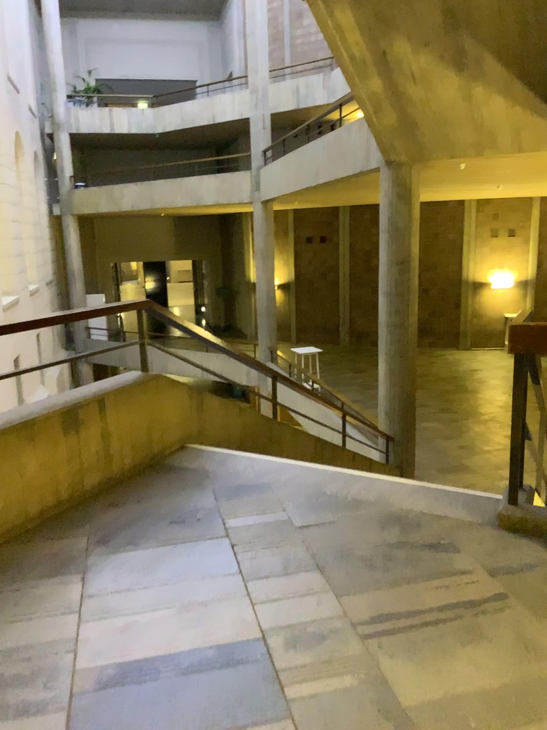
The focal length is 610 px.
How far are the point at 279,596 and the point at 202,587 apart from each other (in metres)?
0.30

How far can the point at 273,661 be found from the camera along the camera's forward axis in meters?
1.89

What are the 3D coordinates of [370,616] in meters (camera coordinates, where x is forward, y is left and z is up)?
(2.09, -0.34, -0.89)

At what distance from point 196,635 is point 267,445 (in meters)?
2.04

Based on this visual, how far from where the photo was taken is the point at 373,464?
3574 millimetres

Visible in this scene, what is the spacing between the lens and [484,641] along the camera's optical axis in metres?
1.96

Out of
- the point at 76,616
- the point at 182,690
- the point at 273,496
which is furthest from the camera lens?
the point at 273,496

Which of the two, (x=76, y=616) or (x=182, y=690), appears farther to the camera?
(x=76, y=616)

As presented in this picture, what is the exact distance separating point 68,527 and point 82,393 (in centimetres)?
69

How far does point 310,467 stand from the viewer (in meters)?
3.47

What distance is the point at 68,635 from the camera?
2.04 metres

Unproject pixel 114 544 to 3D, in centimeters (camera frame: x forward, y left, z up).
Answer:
(263, 69, -81)

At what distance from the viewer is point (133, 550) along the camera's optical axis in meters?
2.58

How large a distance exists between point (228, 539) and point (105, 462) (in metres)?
0.94

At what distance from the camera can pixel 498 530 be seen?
2.68 meters

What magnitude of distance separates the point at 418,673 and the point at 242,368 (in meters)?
3.10

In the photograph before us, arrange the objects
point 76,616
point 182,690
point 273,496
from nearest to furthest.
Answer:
point 182,690
point 76,616
point 273,496

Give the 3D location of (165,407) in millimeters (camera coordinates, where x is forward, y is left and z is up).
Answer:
(3693, 652, -309)

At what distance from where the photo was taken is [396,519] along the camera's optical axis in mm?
2812

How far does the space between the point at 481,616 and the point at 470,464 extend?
1335 mm

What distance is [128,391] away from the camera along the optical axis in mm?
3441
